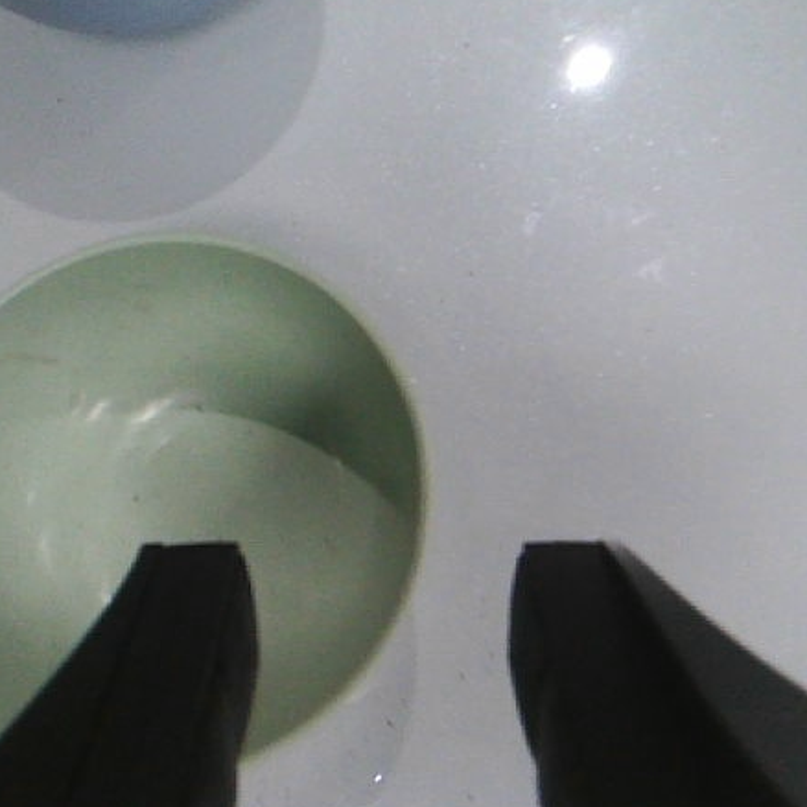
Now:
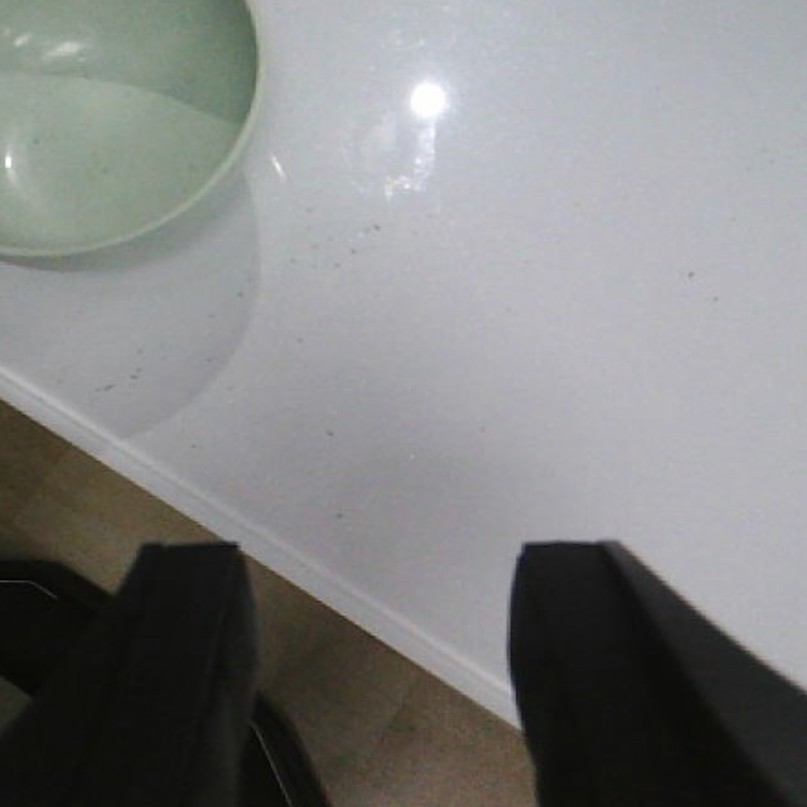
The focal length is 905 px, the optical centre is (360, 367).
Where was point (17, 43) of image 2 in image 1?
[112, 377]
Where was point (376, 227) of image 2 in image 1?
hidden
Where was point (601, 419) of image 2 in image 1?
out of view
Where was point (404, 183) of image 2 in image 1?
hidden
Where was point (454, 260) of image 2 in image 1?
hidden
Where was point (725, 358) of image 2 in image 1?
out of view
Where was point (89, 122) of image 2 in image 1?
[202, 474]
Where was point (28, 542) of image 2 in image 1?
hidden
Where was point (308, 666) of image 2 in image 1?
hidden
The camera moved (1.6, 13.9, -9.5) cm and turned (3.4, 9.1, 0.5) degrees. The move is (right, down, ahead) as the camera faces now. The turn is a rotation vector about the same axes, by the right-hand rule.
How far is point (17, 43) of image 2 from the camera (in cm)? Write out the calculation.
Same point in image 1: (112, 377)
Lens distortion: small
Corrected for the turn = (112, 377) rotated by (-3.4, -9.1, -0.5) degrees = (-52, 436)
Disparity in y = 436 − 43 = 393 px
Pixels from centre = 436 − 367 = 69 px
Depth = (focal length × move down − pixels from centre × move ahead) ÷ disparity = (905 × 13.9 − 69 × (-9.5)) ÷ 393 = (12579.5 − (-655.5)) ÷ 393 = 13235 ÷ 393 = 33.7 cm
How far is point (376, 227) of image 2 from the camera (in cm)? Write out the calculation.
Same point in image 1: hidden, so can't triangulate
Estimated depth ≈ 34.3 cm
